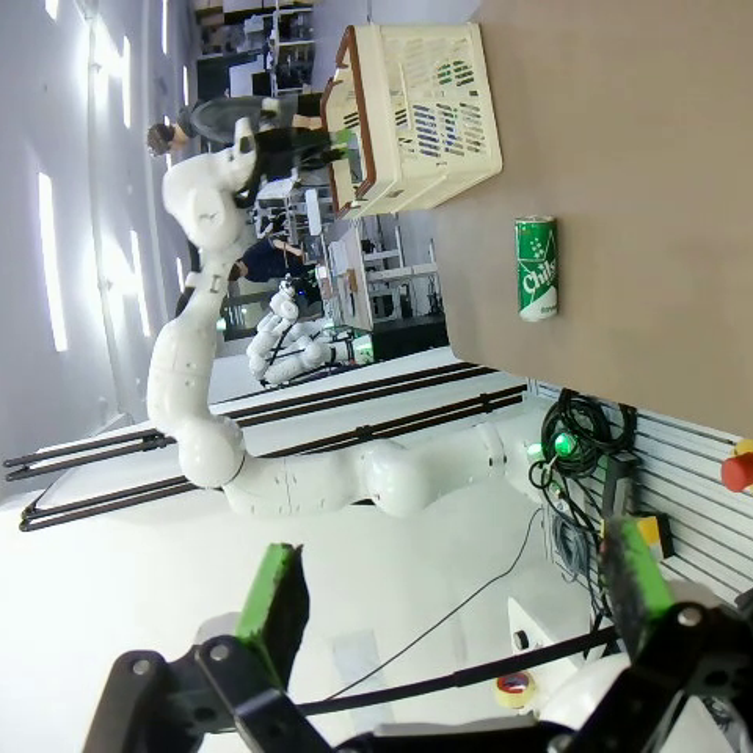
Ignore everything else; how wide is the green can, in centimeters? Approximately 4.9 centimeters.
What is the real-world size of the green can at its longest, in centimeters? Approximately 13.6 centimeters.
